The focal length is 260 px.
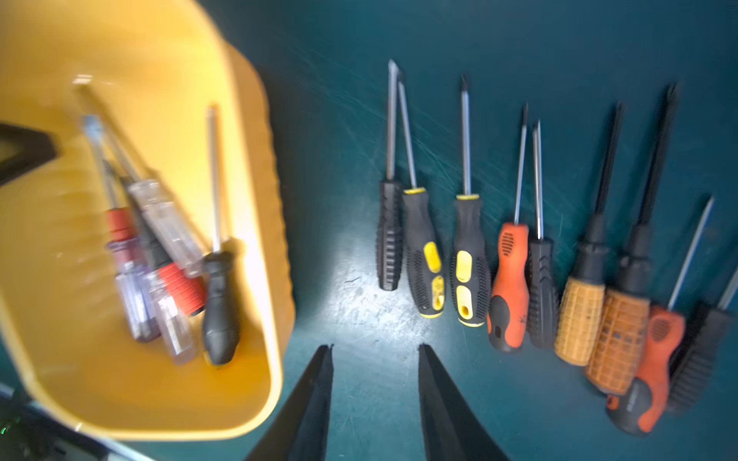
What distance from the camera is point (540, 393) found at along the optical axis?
7.95 inches

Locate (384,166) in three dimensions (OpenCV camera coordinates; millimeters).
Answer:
(12, -38, 183)

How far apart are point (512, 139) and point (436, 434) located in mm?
163

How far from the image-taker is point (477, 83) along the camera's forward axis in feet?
0.55

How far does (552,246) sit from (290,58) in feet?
0.69

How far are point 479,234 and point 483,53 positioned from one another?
0.11 meters

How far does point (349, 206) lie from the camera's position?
0.19 m

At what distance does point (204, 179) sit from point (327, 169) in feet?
0.31

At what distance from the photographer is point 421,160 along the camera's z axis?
7.06 inches

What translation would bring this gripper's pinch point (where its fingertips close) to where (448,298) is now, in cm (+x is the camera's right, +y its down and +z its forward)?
(6.1, 0.2, 10.2)

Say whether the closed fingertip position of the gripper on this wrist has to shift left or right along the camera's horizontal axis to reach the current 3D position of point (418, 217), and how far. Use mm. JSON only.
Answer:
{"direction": "right", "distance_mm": 33}

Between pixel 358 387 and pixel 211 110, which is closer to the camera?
pixel 211 110

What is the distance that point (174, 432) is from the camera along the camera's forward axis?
164mm

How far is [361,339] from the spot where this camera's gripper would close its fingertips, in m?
0.12

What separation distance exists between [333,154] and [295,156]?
29 millimetres

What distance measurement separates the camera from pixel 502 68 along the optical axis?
0.536 ft

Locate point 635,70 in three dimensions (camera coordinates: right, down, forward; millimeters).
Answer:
(162, -86, 155)

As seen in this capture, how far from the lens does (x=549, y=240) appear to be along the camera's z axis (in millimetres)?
169

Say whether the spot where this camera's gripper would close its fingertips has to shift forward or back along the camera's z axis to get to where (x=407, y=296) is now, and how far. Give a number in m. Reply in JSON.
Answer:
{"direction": "forward", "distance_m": 0.105}

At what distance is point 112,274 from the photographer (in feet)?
0.67

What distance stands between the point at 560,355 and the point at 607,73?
17.1cm

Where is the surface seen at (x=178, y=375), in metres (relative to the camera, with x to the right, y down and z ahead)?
(-0.145, 0.109, 0.197)

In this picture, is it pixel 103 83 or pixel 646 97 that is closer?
pixel 646 97

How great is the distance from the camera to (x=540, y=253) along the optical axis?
0.553ft
